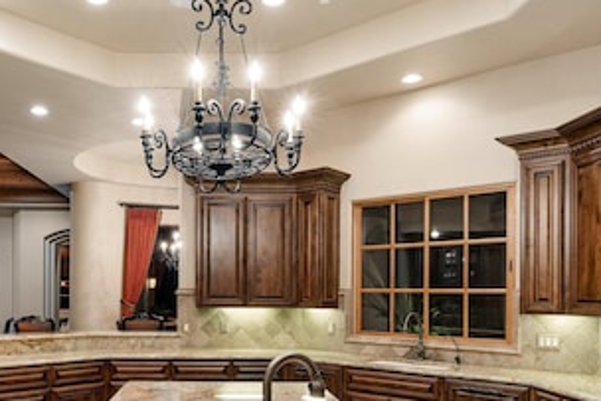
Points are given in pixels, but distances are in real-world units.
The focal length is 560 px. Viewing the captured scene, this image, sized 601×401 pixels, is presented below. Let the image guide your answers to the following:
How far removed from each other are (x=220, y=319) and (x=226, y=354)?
0.53 metres

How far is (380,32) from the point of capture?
14.4 ft

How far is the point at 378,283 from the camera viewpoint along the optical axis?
521 centimetres

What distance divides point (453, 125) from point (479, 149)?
0.30 meters

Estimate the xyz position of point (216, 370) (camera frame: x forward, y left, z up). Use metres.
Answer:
(4.86, 0.76, -1.54)

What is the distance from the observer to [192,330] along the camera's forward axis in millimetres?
5386

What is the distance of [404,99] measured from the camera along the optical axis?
5185 mm

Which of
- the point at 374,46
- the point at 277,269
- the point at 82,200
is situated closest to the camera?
the point at 374,46

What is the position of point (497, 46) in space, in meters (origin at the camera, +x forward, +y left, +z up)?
(4.31, -1.30, 1.01)

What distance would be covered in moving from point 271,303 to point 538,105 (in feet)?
8.57

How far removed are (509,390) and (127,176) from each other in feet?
20.2

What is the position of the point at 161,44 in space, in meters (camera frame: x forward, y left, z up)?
(4.46, 1.10, 1.18)

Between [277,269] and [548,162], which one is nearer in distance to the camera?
[548,162]

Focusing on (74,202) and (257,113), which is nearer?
(257,113)

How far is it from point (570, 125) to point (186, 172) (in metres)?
2.49

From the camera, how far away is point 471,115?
486cm

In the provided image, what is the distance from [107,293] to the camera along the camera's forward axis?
7836mm

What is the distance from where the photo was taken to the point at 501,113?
4723 millimetres

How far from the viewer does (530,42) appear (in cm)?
429

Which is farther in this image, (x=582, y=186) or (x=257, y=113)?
(x=582, y=186)

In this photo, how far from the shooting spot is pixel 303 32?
450 centimetres

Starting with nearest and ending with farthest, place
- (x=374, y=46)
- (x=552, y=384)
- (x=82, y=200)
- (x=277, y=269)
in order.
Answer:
(x=552, y=384) → (x=374, y=46) → (x=277, y=269) → (x=82, y=200)

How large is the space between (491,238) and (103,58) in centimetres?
336
